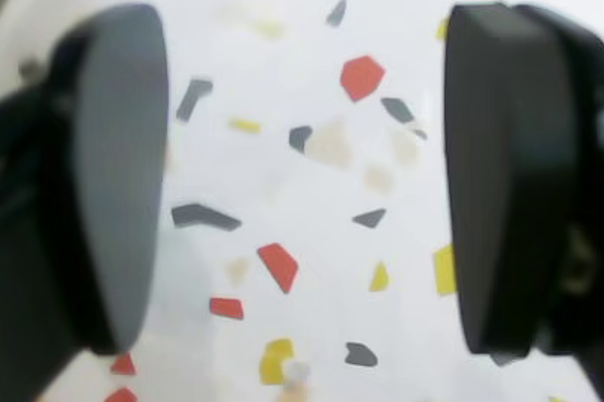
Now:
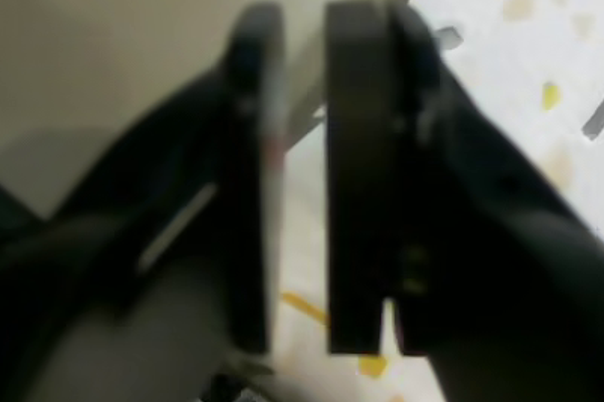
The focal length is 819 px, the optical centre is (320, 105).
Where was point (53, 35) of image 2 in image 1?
out of view
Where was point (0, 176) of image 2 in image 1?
out of view
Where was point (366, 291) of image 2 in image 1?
on the gripper
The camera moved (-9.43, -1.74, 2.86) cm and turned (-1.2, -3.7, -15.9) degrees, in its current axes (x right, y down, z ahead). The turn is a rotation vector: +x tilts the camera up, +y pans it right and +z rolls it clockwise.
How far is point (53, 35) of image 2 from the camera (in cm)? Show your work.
Match in image 1: out of view, so can't triangulate
Depth ~ 22.1 cm
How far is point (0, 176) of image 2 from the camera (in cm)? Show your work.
Match in image 1: out of view, so can't triangulate
Depth ~ 21.3 cm
